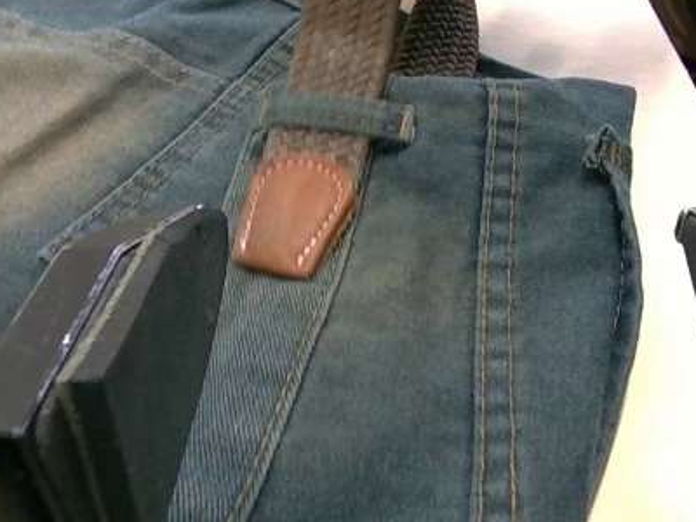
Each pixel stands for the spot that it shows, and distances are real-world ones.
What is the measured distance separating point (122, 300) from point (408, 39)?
0.705ft

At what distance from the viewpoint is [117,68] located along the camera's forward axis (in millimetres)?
250

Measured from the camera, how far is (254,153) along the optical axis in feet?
0.76

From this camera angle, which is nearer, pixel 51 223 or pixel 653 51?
pixel 51 223

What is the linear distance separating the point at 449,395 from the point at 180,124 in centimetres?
13.4

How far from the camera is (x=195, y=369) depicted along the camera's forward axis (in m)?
0.09

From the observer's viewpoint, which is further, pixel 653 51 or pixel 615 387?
pixel 653 51

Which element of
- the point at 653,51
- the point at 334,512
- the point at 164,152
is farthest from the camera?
the point at 653,51

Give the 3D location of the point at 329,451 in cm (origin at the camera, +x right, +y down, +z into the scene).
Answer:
(-0.4, 4.8, 17.6)

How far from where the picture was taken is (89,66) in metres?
0.25

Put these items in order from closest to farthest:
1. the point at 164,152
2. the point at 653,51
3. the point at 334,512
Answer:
the point at 334,512
the point at 164,152
the point at 653,51

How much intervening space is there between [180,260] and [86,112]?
0.18 metres

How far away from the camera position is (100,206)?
0.721ft

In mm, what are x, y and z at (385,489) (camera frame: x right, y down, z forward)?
(9, 57, 173)

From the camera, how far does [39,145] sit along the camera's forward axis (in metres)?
0.23

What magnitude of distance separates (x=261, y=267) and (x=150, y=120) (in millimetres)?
77

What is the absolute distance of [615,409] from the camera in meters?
0.19

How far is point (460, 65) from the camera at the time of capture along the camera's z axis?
10.04 inches

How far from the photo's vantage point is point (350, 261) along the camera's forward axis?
21.2 cm

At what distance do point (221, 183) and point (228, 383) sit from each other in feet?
0.24

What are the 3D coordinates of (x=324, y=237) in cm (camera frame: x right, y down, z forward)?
(-0.7, -0.7, 21.0)

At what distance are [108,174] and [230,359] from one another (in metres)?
0.08

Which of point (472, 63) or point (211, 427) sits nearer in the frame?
point (211, 427)
